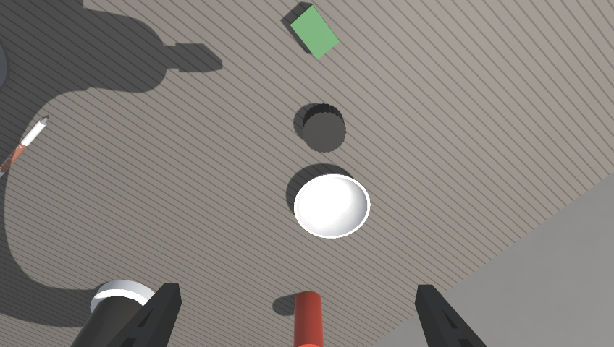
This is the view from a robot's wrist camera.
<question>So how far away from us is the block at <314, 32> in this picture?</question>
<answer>31.9 cm.</answer>
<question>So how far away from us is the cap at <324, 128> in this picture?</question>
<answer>36.1 cm.</answer>
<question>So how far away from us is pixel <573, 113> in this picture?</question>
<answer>38.5 cm.</answer>
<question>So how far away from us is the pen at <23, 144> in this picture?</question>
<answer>39.0 cm.</answer>
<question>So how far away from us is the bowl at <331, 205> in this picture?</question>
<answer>43.3 cm.</answer>
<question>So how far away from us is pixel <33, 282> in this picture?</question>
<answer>49.4 cm.</answer>
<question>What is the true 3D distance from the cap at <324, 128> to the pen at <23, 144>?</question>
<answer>32.8 cm.</answer>
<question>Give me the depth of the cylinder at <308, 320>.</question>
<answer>46.0 cm.</answer>
